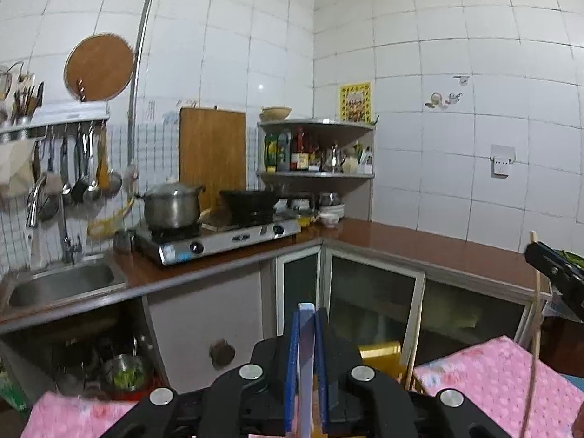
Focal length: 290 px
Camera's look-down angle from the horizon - 11 degrees
